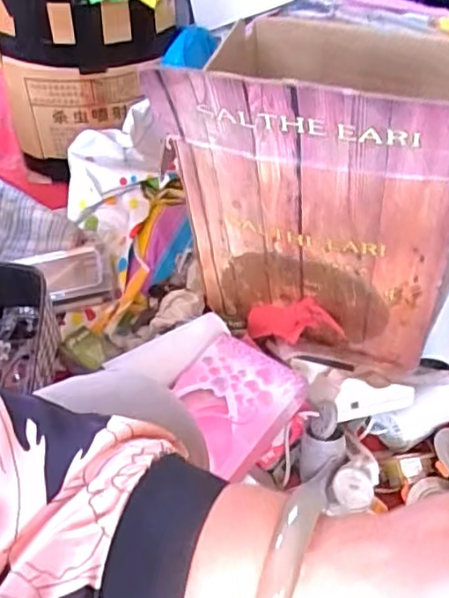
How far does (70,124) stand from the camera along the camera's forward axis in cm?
112.7

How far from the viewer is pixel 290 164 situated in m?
0.618

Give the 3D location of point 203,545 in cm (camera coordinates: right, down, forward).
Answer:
(-0.8, 9.9, 25.7)

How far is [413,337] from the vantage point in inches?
32.30

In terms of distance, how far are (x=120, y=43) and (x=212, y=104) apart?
521 millimetres

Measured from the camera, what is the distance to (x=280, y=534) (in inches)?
10.21

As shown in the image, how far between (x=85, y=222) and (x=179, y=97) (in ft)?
1.715

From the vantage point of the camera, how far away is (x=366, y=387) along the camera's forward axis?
81.2 centimetres

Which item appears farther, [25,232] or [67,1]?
[25,232]

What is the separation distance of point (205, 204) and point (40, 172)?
0.588m

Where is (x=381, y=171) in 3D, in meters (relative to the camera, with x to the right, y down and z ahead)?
(0.145, -0.118, 0.591)

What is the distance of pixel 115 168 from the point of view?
44.12 inches

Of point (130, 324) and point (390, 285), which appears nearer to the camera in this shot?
point (390, 285)

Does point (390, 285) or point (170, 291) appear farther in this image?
point (170, 291)

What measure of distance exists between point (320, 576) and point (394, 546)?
3.0cm

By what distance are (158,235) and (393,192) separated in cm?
48.9

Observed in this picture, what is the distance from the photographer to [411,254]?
2.256 feet

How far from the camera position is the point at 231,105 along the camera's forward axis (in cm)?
56.9

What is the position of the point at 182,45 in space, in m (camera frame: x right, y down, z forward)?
(-0.074, -0.445, 1.106)

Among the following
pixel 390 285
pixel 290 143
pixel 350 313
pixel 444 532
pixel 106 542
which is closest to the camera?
pixel 444 532

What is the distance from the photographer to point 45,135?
113.9 centimetres

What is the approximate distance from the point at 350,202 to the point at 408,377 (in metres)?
0.323

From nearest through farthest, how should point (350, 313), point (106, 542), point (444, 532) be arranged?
1. point (444, 532)
2. point (106, 542)
3. point (350, 313)
